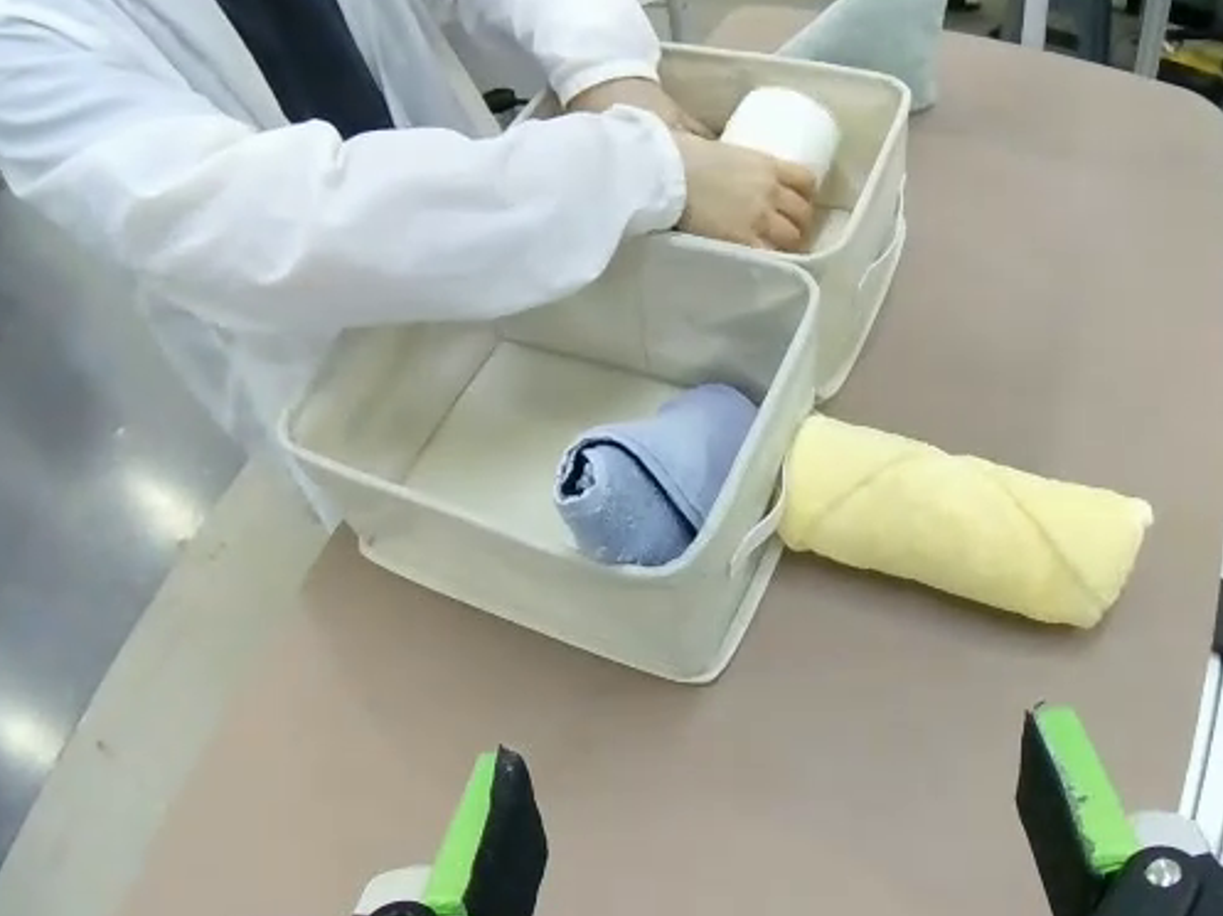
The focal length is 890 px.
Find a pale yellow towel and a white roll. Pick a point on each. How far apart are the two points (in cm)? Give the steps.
Pale yellow towel: at (983, 533), depth ≈ 48.7 cm
White roll: at (776, 121), depth ≈ 61.5 cm
Difference across the image ≈ 31.3 cm
Depth difference = 61.5 - 48.7 = 12.8 cm
Total distance = √(difference across the image² + depth difference²) = √(31.3² + 12.8²) = 33.8 cm
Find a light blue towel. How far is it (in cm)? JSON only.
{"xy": [638, 483], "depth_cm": 41.2}
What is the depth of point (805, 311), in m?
0.528
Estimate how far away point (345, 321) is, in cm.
46.0
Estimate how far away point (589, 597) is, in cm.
46.7
